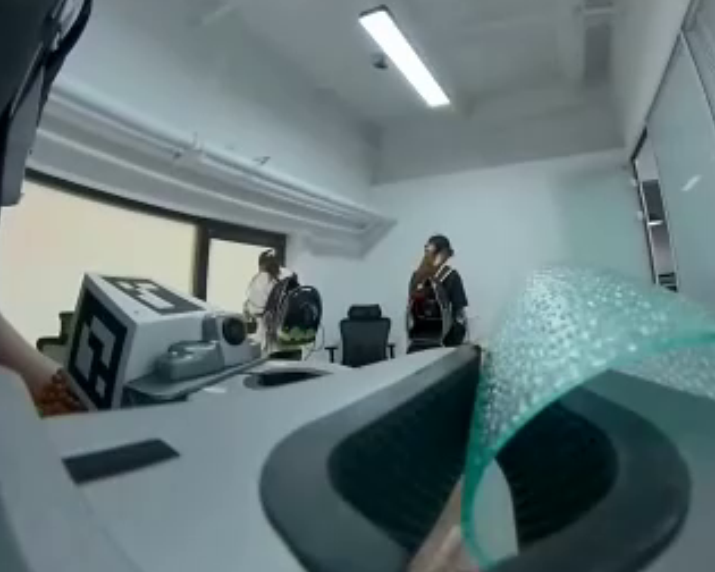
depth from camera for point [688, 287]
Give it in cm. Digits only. 154.6
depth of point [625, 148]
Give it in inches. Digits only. 102.1
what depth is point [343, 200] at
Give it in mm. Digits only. 3362
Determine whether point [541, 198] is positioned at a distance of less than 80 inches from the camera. No.
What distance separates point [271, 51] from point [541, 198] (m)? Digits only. 3.151
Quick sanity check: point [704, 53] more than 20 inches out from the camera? Yes.
